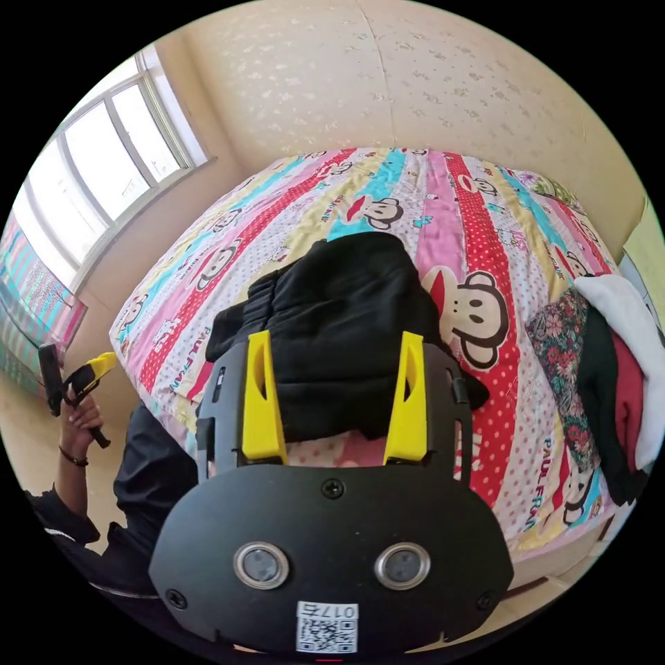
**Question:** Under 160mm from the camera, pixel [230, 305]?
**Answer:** nope

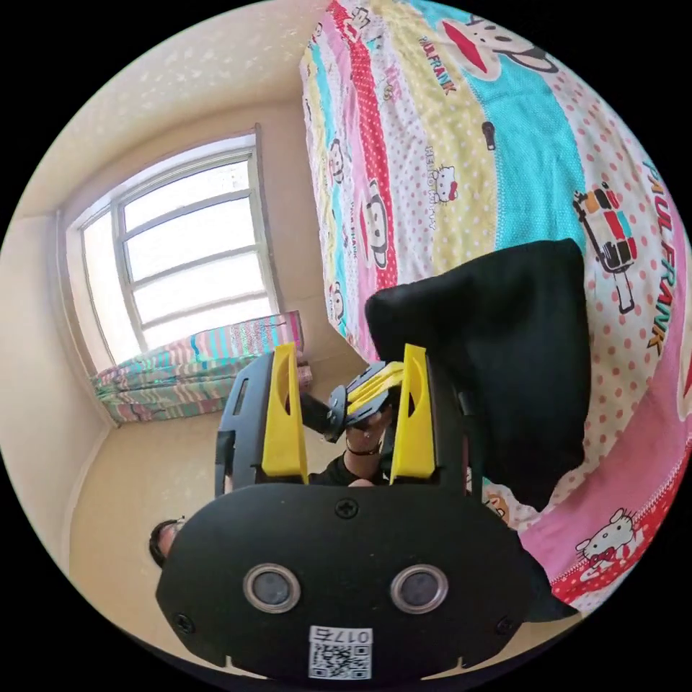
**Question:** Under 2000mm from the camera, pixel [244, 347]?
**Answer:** yep

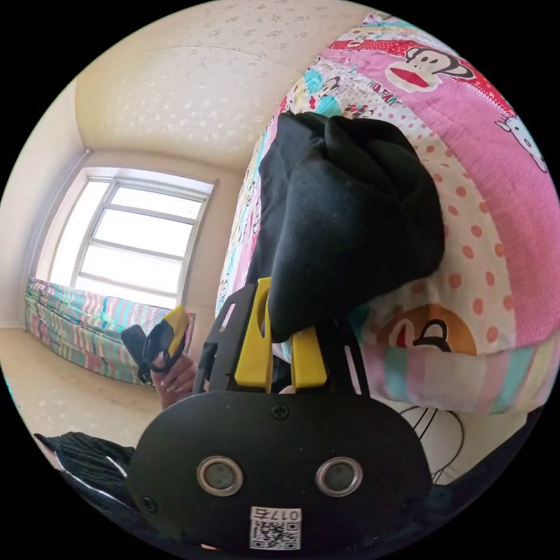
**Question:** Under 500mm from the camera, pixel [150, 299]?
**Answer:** nope

